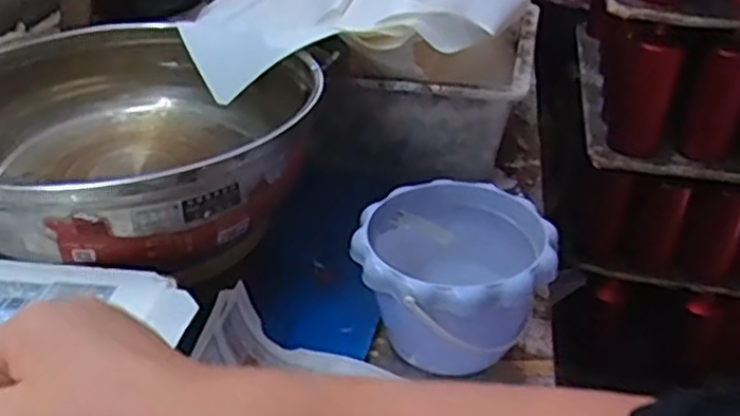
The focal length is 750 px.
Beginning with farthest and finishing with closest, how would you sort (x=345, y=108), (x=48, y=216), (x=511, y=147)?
(x=511, y=147)
(x=345, y=108)
(x=48, y=216)

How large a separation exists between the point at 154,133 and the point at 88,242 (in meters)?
0.20

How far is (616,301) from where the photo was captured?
127.9 cm

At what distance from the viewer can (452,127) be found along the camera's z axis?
0.78 m

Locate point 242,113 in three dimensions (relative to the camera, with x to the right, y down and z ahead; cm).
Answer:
(-12.5, -9.3, 73.1)

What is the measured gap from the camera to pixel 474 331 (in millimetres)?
544

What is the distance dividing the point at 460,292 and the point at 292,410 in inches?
8.74

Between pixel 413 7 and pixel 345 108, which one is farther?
pixel 345 108

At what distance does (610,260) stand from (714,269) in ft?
0.54

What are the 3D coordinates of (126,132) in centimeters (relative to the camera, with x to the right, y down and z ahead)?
(-23.0, -7.1, 70.6)

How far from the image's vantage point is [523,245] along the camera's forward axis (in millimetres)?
608

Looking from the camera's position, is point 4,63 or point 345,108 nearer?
point 4,63

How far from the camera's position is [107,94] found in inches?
28.76

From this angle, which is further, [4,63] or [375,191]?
[375,191]

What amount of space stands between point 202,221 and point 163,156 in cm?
16.2

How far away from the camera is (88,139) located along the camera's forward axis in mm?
700

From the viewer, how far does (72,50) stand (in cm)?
71.0

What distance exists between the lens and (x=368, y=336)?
0.64m

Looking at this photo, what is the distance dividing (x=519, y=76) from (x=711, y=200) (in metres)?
0.52

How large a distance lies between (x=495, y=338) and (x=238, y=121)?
340 mm

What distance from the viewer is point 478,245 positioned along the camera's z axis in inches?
24.96

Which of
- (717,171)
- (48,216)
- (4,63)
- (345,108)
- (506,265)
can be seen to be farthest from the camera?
(717,171)

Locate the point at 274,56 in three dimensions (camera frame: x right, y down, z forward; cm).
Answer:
(-8.7, -13.8, 68.0)
